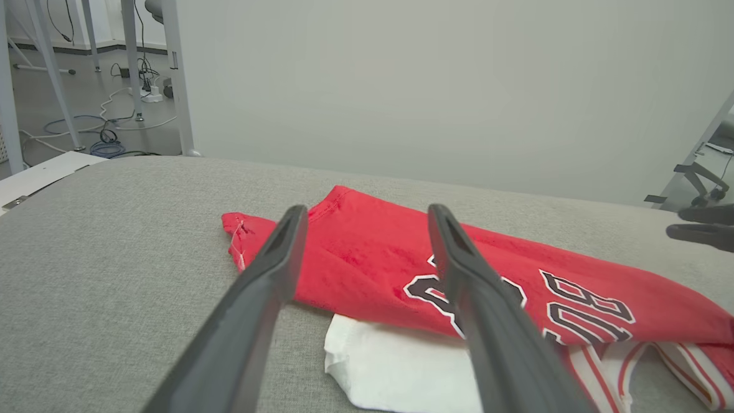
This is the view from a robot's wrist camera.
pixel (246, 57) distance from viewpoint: 565 millimeters
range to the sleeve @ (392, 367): 210 millimeters
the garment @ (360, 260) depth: 261 millimeters
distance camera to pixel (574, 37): 563 millimeters
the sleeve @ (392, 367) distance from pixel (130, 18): 1560 millimeters
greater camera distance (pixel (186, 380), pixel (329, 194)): pixel (329, 194)
